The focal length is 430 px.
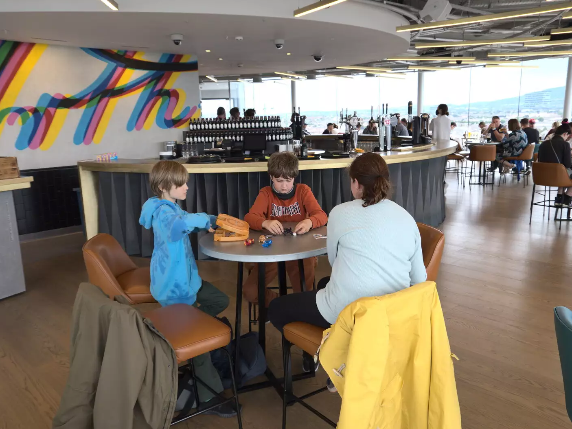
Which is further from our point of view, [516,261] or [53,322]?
[516,261]

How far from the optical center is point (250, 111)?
352 inches

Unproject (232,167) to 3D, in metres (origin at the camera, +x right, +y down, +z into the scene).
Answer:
(-0.57, -0.50, 4.61)

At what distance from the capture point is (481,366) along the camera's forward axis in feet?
8.89

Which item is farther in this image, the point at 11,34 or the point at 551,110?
the point at 551,110

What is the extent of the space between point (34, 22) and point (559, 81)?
13.9m

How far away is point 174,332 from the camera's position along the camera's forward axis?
197 cm

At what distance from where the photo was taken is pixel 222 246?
2371 millimetres

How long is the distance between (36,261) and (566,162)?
24.2ft

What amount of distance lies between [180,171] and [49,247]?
437 centimetres

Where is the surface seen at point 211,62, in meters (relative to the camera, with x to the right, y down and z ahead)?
(-1.72, -3.54, 10.04)

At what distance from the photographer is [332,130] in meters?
13.2

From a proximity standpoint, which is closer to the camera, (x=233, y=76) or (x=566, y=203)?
(x=566, y=203)

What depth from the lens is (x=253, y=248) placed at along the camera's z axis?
7.49 feet

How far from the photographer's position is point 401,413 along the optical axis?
1.74 metres

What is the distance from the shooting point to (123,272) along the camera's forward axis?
285 cm

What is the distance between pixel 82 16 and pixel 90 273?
13.3ft

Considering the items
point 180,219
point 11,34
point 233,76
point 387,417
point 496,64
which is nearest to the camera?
point 387,417

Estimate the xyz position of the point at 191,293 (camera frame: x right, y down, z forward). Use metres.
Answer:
(-0.54, 0.45, 2.47)

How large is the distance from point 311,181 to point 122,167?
2158 mm

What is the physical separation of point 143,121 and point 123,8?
2.93 metres

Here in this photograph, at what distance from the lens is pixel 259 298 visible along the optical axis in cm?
249

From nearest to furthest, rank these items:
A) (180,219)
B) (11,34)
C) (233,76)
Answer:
(180,219) < (11,34) < (233,76)
